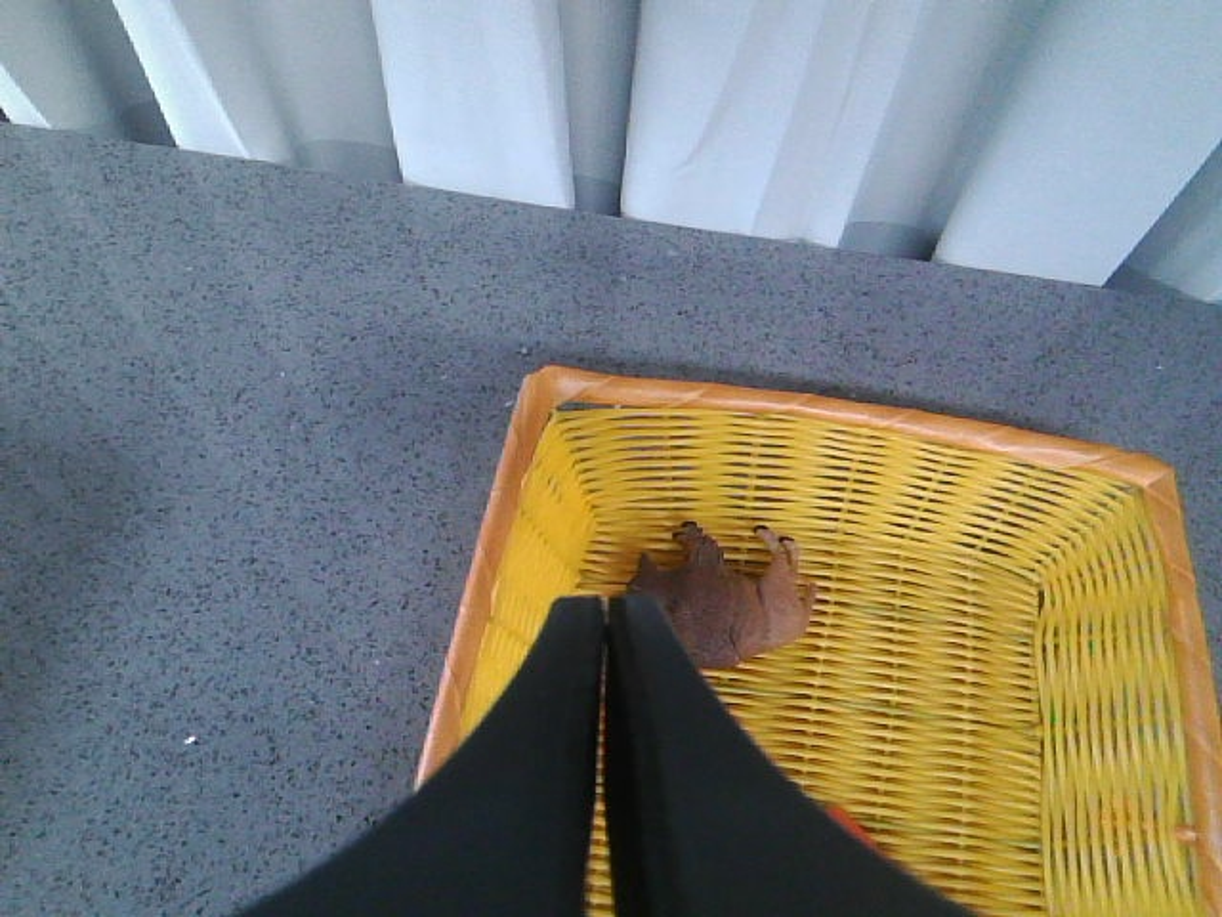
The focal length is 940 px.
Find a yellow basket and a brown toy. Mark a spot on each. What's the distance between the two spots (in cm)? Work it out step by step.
Yellow basket: pixel (995, 688), depth ≈ 41.3 cm
Brown toy: pixel (732, 616), depth ≈ 40.1 cm
Difference across the image ≈ 12.1 cm
Depth difference = 41.3 - 40.1 = 1.2 cm
Distance = sqrt(difference across the image^2 + depth difference^2) = sqrt(12.1^2 + 1.2^2) = 12.2 cm
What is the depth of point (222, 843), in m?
0.382
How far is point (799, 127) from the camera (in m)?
0.461
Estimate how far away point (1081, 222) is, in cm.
48.7
